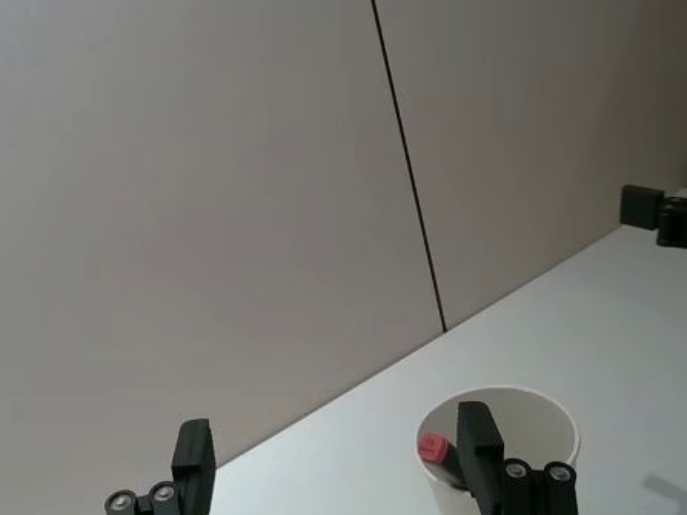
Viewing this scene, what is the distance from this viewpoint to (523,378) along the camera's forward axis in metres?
0.555

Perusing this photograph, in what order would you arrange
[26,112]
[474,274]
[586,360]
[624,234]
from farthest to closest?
[624,234] > [474,274] > [586,360] > [26,112]

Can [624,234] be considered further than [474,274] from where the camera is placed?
Yes

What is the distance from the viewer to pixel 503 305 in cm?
67.5

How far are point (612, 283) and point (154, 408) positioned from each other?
1.586 ft

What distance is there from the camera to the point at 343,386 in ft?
1.977

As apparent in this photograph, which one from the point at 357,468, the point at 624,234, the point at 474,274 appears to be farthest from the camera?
the point at 624,234

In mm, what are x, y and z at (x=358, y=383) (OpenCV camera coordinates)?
(15, 125, 612)

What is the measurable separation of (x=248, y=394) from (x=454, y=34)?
1.275ft

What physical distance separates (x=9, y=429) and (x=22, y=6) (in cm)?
30.8

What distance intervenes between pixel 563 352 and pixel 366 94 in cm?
30.0

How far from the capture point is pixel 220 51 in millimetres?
465

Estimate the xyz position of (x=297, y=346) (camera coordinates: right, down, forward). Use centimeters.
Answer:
(-4.3, 8.2, 56.5)

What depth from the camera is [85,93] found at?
42.2cm

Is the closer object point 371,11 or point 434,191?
point 371,11

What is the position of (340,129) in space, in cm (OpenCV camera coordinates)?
(-0.3, -11.4, 53.7)

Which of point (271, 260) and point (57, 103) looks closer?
point (57, 103)

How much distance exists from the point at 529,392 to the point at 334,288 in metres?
0.247

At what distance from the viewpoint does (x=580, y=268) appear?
2.311 feet

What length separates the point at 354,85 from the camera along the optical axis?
1.749 ft

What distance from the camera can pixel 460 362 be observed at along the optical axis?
0.599 m

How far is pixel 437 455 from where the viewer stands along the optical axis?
0.947 feet

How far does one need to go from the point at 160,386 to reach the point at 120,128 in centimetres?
21.5
